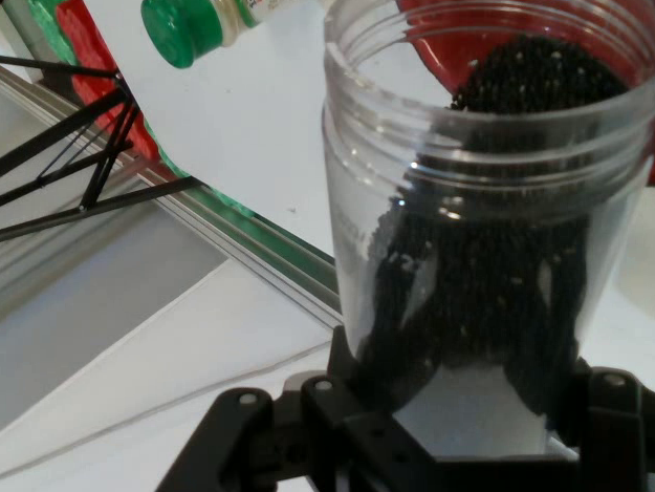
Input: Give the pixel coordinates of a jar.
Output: [473, 223]
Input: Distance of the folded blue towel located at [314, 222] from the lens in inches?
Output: folded blue towel not visible
